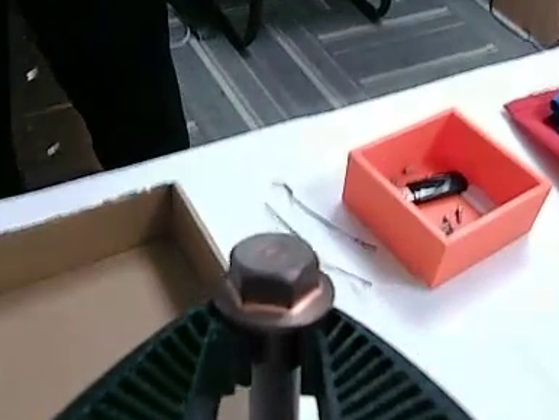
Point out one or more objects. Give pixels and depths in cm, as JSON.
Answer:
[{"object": "copper-coloured bolt", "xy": [272, 286], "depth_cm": 12.0}, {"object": "open cardboard box", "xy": [54, 254], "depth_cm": 41.1}]

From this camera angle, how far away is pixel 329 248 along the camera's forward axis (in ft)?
1.48

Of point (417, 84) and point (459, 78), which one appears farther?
point (417, 84)

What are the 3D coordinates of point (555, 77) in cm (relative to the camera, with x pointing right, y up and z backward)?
(25.3, 12.1, -59.2)

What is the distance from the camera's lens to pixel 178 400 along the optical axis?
100 millimetres

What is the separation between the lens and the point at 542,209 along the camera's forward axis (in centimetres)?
48.5

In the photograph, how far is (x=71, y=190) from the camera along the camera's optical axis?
0.48m

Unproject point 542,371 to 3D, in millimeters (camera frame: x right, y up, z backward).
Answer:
(159, -98, -394)

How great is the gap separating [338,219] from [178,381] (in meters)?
0.37

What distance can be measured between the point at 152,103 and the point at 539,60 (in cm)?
48.4

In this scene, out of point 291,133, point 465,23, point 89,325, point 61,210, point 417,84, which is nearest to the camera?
point 89,325

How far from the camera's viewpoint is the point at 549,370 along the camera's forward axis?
1.294 feet

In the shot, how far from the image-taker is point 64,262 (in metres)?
0.42

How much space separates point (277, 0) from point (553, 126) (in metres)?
1.42

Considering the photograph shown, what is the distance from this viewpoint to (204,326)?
0.396ft

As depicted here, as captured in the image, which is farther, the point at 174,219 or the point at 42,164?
the point at 42,164

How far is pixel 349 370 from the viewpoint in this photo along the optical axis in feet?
0.35

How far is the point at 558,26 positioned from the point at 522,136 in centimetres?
136.7
